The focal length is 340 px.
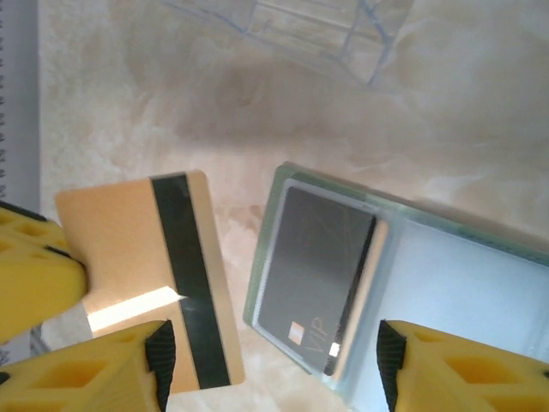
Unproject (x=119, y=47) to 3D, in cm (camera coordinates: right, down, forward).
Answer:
(-15.5, -16.2, 33.4)

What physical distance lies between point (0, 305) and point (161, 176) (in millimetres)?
64

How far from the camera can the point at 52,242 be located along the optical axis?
12.6cm

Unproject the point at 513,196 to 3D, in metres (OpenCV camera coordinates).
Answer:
(0.088, -0.005, 0.123)

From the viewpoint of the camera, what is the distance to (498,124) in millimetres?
125

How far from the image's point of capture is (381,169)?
15.7cm

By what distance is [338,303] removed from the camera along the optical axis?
0.546 ft

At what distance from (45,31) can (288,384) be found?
587 mm

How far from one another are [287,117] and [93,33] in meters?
0.316

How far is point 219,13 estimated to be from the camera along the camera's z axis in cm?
23.0

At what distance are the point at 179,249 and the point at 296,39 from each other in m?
0.135

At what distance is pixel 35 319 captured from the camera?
0.111m

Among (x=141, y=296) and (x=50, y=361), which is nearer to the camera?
(x=50, y=361)

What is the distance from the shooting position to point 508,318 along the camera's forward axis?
0.120 meters

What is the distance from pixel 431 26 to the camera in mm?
139

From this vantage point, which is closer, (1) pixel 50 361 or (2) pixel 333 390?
(1) pixel 50 361

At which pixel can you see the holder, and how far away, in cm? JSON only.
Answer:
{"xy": [446, 283], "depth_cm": 13.4}

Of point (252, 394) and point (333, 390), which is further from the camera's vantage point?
point (252, 394)

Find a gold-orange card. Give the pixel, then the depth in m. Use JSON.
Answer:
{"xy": [120, 257], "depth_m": 0.122}
